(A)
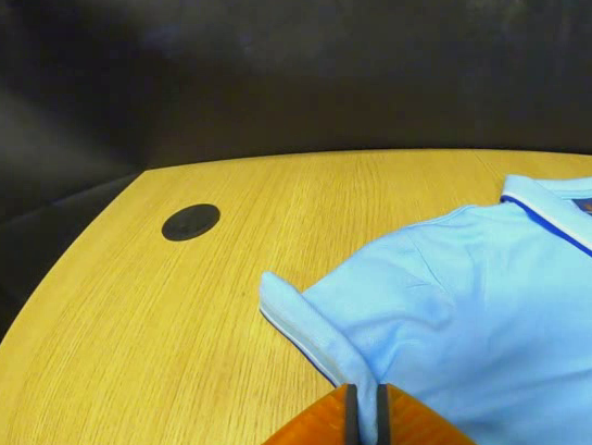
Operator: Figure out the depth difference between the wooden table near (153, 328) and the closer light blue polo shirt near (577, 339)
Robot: It's 6.0 cm farther away.
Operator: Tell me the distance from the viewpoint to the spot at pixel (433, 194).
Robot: The depth is 27.2 cm.
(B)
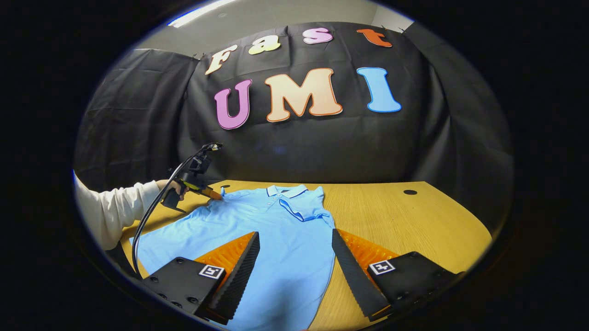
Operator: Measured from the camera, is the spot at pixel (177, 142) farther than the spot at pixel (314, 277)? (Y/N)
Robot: Y.
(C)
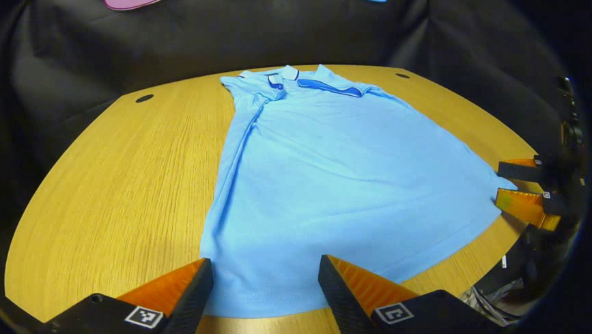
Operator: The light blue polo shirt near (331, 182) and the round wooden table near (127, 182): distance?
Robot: About 24.5 cm.
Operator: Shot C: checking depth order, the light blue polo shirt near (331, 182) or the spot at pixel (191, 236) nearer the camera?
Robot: Looks like the spot at pixel (191, 236).
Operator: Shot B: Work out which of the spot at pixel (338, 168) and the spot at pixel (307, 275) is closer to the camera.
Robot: The spot at pixel (307, 275) sits closer.
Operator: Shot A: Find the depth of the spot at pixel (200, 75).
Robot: It's about 31.8 cm away.
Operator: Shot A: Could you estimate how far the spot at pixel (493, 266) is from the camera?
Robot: The depth is 18.5 cm.
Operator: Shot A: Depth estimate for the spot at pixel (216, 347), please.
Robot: Depth: 16.7 cm.
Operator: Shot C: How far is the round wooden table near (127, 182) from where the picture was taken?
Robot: The round wooden table near (127, 182) sits about 21.3 cm away.
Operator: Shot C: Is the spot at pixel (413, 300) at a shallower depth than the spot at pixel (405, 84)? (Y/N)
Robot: Y.
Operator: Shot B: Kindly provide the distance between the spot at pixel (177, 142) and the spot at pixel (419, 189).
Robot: Close to 147.6 cm.
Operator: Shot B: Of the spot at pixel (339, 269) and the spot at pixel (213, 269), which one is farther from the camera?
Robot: the spot at pixel (339, 269)
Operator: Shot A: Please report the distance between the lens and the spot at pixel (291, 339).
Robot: Close to 16.5 cm.
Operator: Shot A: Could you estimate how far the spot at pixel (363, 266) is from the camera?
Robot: It's 20.2 cm away.
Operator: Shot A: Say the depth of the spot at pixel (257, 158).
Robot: I'd estimate 38.3 cm.
